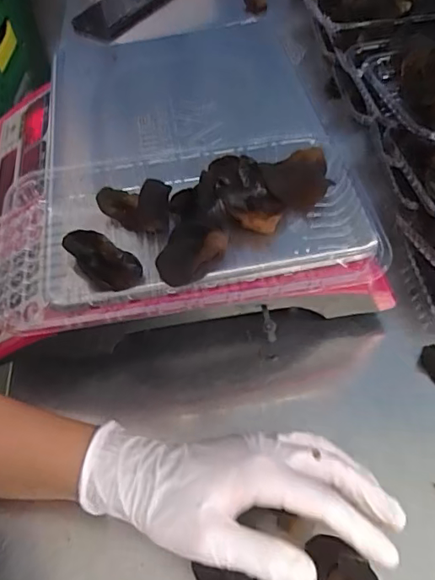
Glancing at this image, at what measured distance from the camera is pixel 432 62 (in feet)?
1.411

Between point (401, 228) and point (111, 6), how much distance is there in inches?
25.00

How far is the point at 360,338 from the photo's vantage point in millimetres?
434

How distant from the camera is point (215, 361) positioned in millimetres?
425

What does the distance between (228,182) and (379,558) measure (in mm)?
229

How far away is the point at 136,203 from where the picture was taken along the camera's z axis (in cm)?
35.4

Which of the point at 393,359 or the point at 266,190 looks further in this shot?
the point at 393,359

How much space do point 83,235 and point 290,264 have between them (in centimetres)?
13.7

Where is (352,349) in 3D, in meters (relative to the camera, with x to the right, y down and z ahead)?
(0.106, 0.044, 0.431)

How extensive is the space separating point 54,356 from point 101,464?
103 mm

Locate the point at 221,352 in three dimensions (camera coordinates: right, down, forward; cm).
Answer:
(0.2, 4.8, 42.9)

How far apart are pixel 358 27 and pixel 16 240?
435 mm

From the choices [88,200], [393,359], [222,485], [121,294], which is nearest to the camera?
[222,485]

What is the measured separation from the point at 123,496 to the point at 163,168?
212mm

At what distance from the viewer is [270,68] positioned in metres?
0.443

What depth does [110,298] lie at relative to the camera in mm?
337

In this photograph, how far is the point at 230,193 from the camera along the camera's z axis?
0.350m

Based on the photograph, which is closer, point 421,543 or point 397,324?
point 421,543

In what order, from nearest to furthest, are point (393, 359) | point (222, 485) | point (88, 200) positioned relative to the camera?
point (222, 485) < point (88, 200) < point (393, 359)

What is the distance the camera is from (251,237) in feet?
1.169

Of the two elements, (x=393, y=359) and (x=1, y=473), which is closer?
(x=1, y=473)

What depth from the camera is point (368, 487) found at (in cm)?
32.3

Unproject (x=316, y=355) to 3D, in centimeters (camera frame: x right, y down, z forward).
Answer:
(7.7, 4.9, 42.9)
